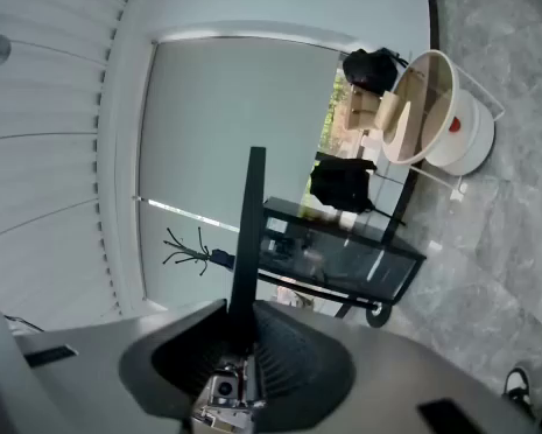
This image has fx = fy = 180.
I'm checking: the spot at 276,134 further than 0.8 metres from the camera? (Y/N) Y
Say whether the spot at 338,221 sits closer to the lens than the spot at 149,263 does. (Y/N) Y
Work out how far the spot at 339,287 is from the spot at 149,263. Around 2.104 metres, point to point.
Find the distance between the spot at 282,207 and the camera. Around 1.046 metres.
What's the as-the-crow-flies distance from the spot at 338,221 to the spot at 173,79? About 1.787 metres apart.
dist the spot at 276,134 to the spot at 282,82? Roughly 0.412 metres in a straight line.
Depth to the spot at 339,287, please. Close to 1.023 metres.
